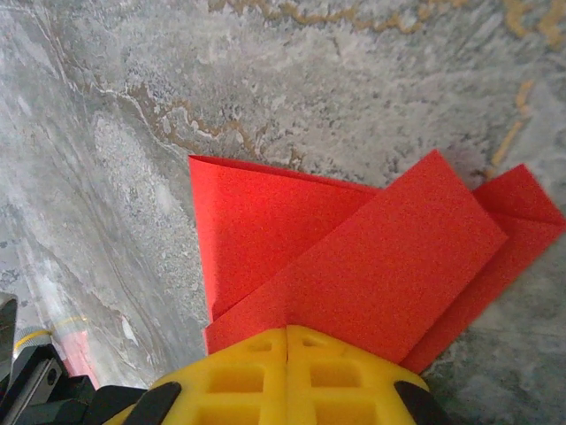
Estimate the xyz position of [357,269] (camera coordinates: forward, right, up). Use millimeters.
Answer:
(68, 14, -11)

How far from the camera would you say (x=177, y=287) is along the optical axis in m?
0.141

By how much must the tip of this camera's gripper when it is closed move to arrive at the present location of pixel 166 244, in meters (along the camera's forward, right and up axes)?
(0.044, -0.048, 0.023)

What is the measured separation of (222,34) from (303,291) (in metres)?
0.064

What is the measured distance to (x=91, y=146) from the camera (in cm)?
17.0

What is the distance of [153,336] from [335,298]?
0.143m

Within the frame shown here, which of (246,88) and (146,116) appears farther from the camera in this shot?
(146,116)

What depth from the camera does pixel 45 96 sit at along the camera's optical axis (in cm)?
20.3

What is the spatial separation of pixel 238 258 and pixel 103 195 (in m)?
0.114

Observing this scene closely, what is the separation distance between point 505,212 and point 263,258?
5.6 centimetres

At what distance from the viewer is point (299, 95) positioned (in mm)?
71

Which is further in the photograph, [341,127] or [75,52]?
[75,52]

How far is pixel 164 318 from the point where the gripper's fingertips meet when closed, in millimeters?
91

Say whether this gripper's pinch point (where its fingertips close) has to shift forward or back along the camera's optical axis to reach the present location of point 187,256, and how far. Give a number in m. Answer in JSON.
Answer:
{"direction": "forward", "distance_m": 0.034}

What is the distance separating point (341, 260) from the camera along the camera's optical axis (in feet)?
0.229

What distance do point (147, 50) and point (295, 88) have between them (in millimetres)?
64

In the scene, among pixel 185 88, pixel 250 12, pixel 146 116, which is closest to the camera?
pixel 250 12

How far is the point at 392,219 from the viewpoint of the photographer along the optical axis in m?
0.060

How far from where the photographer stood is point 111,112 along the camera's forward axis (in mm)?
141

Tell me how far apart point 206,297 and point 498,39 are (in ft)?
0.341

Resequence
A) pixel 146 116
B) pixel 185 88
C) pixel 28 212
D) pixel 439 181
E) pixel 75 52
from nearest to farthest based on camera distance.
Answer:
pixel 439 181, pixel 185 88, pixel 146 116, pixel 75 52, pixel 28 212

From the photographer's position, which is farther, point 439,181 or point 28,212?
point 28,212

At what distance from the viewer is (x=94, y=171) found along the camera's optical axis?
6.96 inches

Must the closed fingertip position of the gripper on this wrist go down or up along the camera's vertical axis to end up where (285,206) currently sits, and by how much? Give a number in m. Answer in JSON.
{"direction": "up", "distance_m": 0.037}

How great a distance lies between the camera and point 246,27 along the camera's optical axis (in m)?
0.076

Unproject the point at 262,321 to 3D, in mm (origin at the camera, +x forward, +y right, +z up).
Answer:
(94, -6, -30)

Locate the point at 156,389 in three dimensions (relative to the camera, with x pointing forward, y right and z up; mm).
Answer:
(62, -23, -32)
